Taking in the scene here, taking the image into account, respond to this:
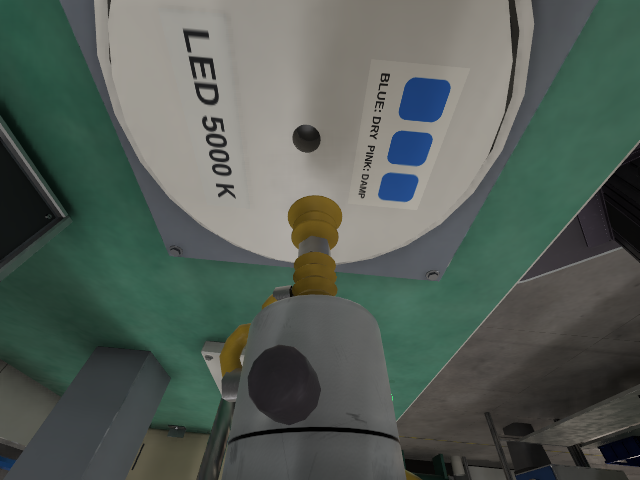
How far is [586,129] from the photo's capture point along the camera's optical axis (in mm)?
160

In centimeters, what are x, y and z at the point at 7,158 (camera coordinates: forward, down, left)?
(17.9, -5.4, 20.6)

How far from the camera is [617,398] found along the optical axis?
5.776ft

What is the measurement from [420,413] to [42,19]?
11.521 feet

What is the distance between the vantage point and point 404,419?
9.813ft

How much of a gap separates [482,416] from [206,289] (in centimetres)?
351.6

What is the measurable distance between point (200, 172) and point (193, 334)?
0.282 metres

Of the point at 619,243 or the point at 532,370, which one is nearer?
the point at 619,243

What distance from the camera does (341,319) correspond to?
0.068 metres

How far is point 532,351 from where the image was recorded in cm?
186.4

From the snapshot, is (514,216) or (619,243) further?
(619,243)

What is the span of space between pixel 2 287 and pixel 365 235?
1.381ft

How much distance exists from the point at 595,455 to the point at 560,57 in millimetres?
5507

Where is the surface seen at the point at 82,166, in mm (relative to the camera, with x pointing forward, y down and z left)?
(199, -54, 174)

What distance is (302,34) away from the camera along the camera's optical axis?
0.347ft

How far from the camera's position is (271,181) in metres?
0.150

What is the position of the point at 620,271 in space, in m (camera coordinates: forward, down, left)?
(1.318, 0.153, -1.455)

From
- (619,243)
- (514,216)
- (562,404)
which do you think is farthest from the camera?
(562,404)

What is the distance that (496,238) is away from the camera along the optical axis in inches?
8.60

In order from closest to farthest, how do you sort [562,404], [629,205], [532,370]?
[629,205] < [532,370] < [562,404]

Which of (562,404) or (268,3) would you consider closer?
(268,3)

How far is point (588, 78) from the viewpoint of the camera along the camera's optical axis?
14.3 cm

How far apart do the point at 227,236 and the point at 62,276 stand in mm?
244
